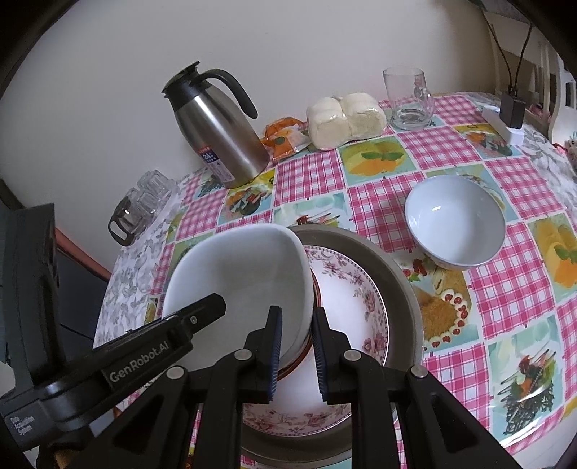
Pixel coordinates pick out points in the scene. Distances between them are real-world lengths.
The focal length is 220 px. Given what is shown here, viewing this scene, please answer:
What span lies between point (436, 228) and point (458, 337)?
0.398ft

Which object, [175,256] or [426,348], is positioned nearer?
[426,348]

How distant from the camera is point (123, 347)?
72 millimetres

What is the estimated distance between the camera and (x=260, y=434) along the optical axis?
0.143m

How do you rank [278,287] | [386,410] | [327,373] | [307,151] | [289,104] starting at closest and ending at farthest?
[386,410], [327,373], [278,287], [307,151], [289,104]

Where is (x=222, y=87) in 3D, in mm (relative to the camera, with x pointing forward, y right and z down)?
(420, -176, -418)

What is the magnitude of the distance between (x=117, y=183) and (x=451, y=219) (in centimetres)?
100.6

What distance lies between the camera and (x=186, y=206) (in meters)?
0.513

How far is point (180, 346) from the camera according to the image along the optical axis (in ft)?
0.356

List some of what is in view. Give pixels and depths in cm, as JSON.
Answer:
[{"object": "floral plate", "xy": [346, 299], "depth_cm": 19.6}, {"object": "round white bowl", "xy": [454, 227], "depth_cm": 20.2}]

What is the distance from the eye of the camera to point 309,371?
0.177 metres

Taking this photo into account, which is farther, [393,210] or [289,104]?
[289,104]

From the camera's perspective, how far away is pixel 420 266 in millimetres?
216

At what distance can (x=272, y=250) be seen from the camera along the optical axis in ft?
0.539

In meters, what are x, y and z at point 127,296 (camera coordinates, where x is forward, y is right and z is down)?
(0.440, -0.415, 0.105)

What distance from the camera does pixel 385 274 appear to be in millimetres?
171

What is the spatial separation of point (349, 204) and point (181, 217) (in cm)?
39.6

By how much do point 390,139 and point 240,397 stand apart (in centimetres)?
42.2
